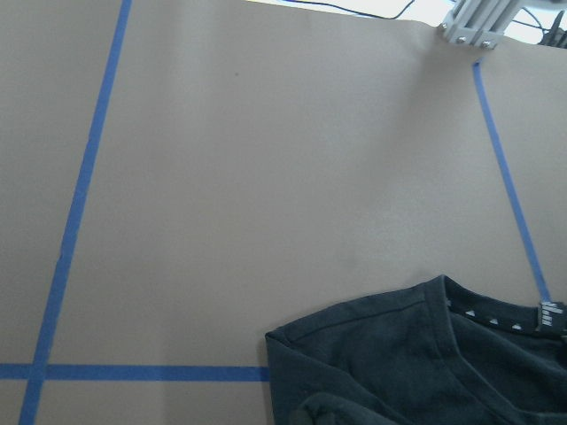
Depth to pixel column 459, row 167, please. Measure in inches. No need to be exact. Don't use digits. sixteen inches
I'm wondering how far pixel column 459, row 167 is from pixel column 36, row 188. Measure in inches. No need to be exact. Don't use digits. fifteen inches
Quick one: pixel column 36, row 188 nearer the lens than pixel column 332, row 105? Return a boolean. true
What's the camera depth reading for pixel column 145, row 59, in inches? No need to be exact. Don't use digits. sixteen inches
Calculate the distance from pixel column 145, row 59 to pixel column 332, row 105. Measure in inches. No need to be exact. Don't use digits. eight inches
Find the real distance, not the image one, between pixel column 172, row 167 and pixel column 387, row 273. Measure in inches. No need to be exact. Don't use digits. eight inches
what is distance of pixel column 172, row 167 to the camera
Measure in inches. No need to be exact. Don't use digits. fourteen inches
